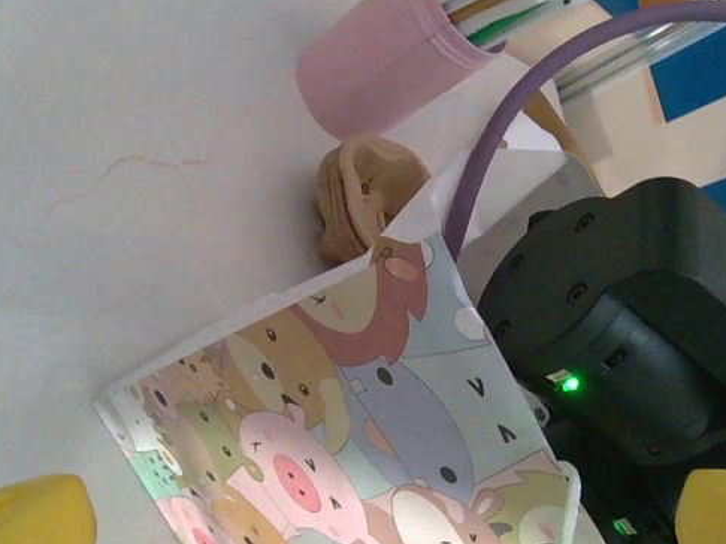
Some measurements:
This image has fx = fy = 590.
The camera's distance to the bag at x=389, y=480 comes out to 19.4 cm.
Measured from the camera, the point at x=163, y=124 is 42.0 cm away.
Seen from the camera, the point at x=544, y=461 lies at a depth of 15.2 cm.
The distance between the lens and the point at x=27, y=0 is 37.9 cm.
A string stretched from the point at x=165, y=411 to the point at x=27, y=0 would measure 28.7 cm.
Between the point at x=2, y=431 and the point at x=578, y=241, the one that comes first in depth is the point at x=578, y=241.
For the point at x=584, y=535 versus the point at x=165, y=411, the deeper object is the point at x=165, y=411.
